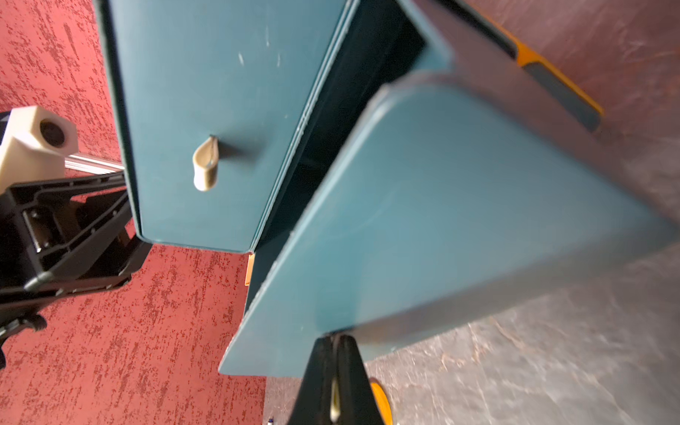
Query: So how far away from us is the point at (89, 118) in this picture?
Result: 54.8 centimetres
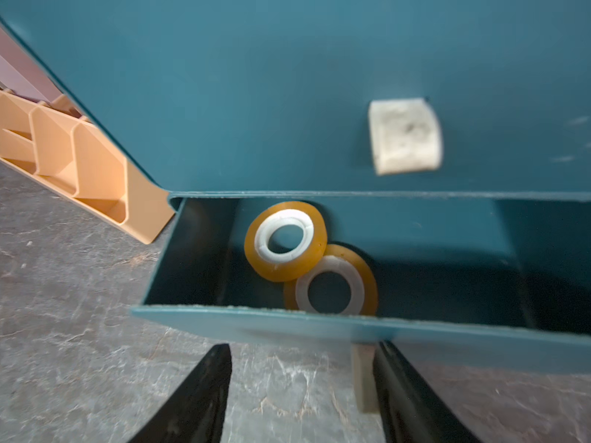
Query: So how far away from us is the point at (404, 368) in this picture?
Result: 7.9 centimetres
